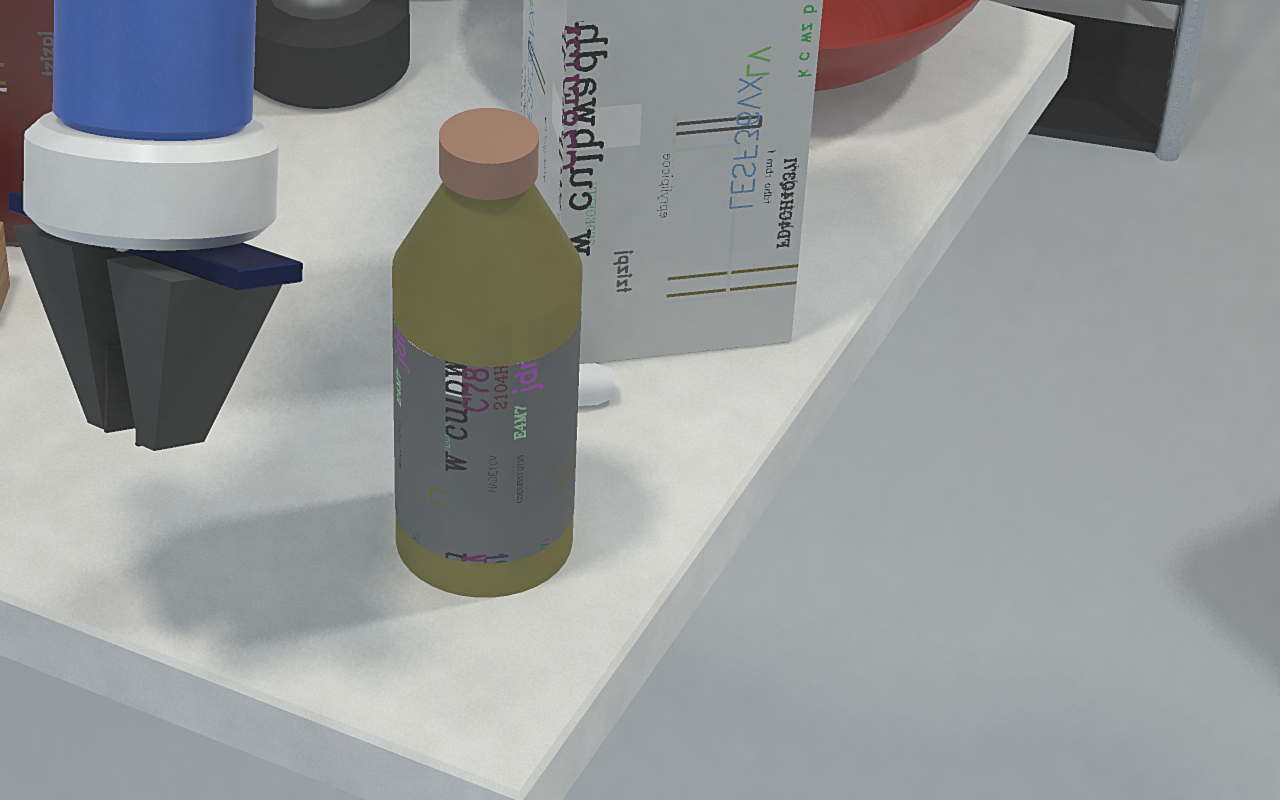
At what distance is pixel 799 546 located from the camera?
228.1cm

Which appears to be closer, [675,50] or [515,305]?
[515,305]

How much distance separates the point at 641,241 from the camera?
103.3 cm

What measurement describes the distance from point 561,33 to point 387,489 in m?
0.165

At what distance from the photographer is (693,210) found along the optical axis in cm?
102.9

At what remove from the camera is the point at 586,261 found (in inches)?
40.66

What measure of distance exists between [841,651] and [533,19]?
4.003ft

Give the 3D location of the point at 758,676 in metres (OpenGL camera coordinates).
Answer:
(0.087, -0.202, -2.168)

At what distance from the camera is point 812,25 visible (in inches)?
39.04

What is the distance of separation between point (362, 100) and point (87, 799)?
3.239 ft

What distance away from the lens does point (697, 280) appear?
1049 mm

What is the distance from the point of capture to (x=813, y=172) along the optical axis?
1163 mm

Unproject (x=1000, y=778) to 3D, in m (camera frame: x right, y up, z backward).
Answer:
(0.255, -0.268, -2.098)

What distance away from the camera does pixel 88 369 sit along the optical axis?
34.29 inches

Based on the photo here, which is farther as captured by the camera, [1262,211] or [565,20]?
[1262,211]

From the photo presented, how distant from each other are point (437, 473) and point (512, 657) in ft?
0.209

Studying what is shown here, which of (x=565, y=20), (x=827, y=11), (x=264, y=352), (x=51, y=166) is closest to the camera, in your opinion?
(x=51, y=166)
